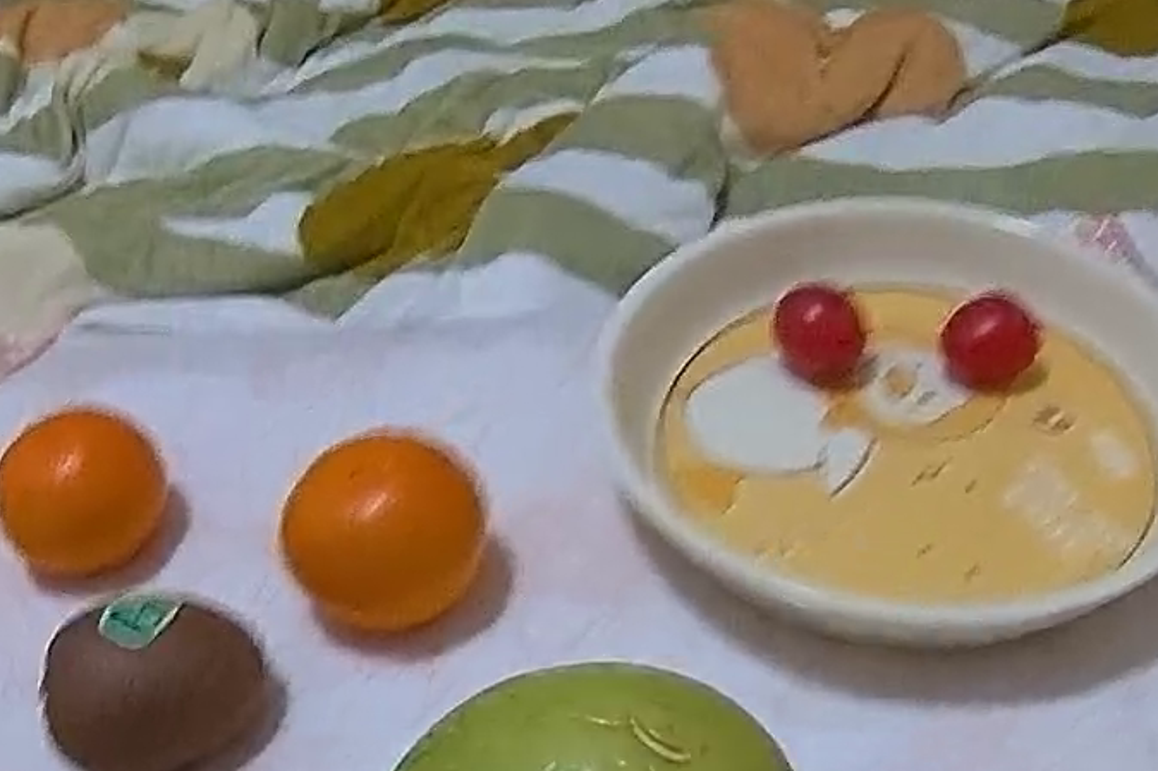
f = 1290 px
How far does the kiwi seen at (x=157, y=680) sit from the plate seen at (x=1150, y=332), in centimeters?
The 3D distance between the plate seen at (x=1150, y=332) and the kiwi seen at (x=157, y=680) comes to 33.0 cm.
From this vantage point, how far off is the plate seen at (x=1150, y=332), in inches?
The plate seen at (x=1150, y=332) has a depth from the camera of 15.6 in.
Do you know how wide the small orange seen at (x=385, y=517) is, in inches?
The small orange seen at (x=385, y=517) is approximately 2.2 in in width.
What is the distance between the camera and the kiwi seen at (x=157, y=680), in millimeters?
Relative to the camera, the kiwi seen at (x=157, y=680) sits at a depth of 325 mm.
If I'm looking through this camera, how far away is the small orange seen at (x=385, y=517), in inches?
The camera is separated from the small orange seen at (x=385, y=517) by 13.7 in.
